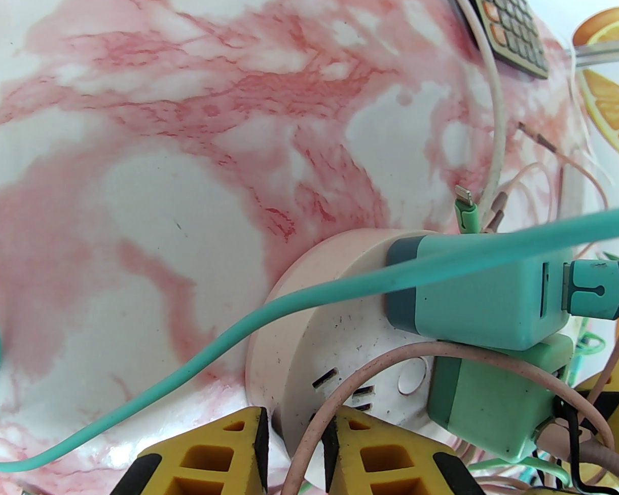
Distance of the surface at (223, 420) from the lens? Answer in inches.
around 3.0 in
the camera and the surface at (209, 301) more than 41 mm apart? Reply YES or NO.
YES
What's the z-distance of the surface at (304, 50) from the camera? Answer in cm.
around 11.4 cm
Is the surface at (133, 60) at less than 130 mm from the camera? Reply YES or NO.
YES
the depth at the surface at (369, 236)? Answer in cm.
around 10.9 cm
